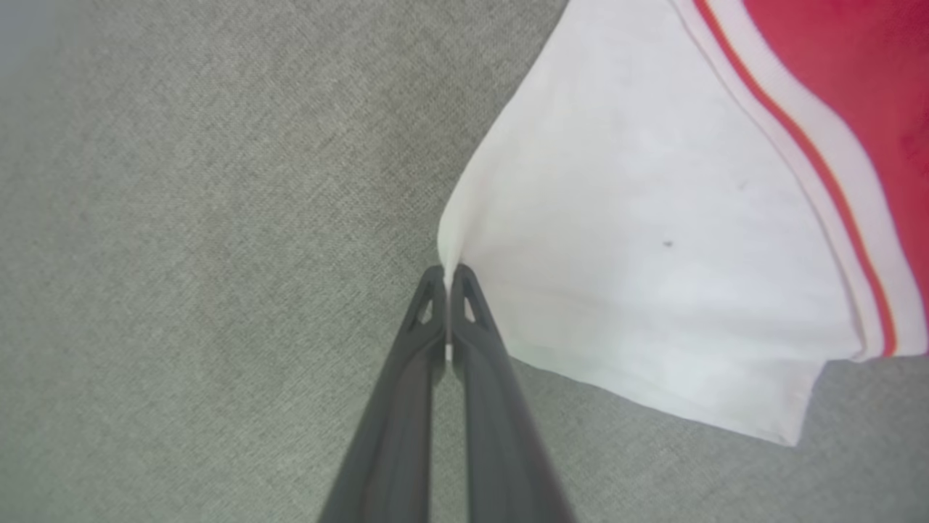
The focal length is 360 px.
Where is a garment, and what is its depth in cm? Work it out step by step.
Location: (653, 240)
Edge pixels: (526, 362), (792, 139)
Size in the image = √((792 − 526)² + (362 − 139)²) = 347 px
Physical size ≈ 11.2 cm
Distance = focal length × physical size / size in the image = 360 × 11.2 / 347 = 11.6 cm
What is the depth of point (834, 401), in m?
0.117
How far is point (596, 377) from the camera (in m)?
0.122
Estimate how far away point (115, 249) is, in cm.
13.6
